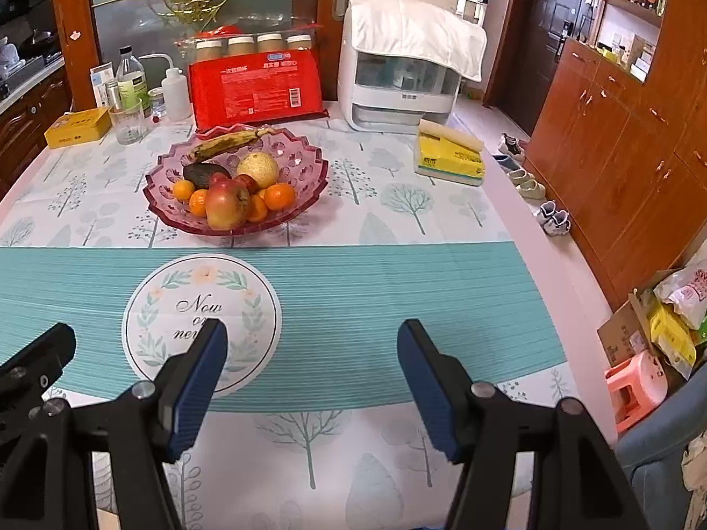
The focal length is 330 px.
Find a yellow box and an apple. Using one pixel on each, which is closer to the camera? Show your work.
Yellow box: pixel (76, 128), depth ≈ 62.4 cm
Apple: pixel (228, 199), depth ≈ 39.9 cm
Compare the depths: 39.9 < 62.4
Closer: apple
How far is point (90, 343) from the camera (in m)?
0.33
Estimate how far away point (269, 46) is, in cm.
61.4
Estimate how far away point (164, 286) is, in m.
0.40
